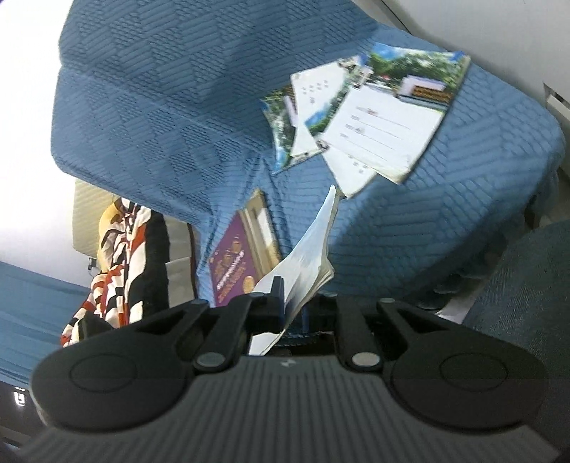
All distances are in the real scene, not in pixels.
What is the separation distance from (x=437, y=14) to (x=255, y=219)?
507mm

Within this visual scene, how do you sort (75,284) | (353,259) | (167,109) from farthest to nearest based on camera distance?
(75,284)
(167,109)
(353,259)

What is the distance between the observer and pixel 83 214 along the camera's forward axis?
5.280ft

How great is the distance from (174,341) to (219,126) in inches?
18.25

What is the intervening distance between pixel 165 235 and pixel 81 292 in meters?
2.721

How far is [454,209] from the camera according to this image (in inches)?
8.80

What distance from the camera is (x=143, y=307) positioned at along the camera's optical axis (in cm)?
57.2

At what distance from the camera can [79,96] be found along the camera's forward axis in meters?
0.390

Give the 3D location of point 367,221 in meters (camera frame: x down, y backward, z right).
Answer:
(-0.001, -0.305, 0.090)

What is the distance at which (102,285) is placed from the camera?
152.2 cm

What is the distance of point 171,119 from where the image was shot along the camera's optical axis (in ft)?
1.582

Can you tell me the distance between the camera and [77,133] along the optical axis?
45.9 cm

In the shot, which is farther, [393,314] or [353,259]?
[353,259]

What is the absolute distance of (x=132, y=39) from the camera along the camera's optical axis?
0.314 m

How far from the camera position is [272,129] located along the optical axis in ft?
1.673

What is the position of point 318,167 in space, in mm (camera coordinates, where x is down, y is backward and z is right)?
(-83, -405, 43)

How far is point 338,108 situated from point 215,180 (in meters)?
0.364

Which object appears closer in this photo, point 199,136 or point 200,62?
point 200,62

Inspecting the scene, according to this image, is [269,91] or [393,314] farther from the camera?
[269,91]

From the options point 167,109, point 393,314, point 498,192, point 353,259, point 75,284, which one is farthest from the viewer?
point 75,284

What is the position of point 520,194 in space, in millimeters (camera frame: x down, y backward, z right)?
(-25, -176, 209)

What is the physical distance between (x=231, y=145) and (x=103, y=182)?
37.5 centimetres

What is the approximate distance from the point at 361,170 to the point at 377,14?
0.418m
